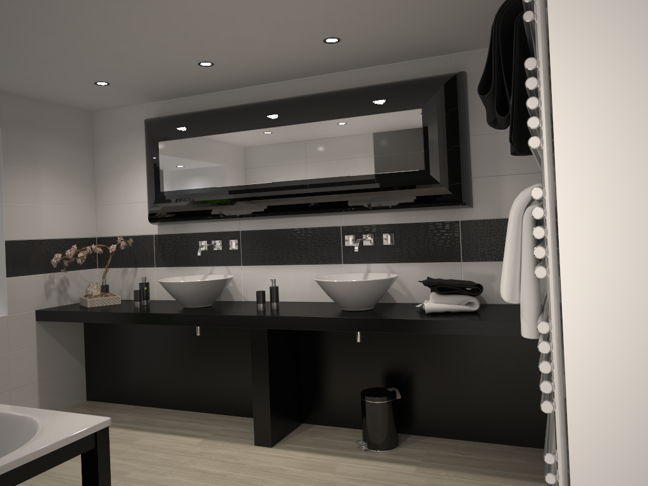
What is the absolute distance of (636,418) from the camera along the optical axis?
70cm

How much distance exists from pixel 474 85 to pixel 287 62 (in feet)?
4.15

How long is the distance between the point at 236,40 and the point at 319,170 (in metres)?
1.03

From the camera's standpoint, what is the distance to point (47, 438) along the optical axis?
1995 millimetres

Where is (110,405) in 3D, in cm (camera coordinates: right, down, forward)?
(-177, 151, 465)

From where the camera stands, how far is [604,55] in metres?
0.71

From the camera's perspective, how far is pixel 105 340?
4.75 m

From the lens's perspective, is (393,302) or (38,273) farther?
(38,273)

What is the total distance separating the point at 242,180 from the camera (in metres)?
4.12

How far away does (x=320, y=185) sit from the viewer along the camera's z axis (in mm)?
3885

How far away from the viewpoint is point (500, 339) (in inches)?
137

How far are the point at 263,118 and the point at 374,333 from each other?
172 cm

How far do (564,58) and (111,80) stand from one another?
12.8 ft

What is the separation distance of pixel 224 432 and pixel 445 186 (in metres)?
2.26

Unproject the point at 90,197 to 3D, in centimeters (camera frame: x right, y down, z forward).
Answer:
(-207, -24, 499)

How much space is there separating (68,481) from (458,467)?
7.31 ft

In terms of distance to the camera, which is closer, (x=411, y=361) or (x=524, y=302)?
(x=524, y=302)

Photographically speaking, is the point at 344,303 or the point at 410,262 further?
the point at 410,262

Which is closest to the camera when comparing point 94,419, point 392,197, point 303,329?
point 94,419

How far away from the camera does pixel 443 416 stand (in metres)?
3.63

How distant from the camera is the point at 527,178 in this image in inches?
141

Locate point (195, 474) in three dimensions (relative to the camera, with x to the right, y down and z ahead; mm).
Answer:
(-739, 1444, 3235)

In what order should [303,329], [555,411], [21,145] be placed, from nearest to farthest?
[555,411], [303,329], [21,145]
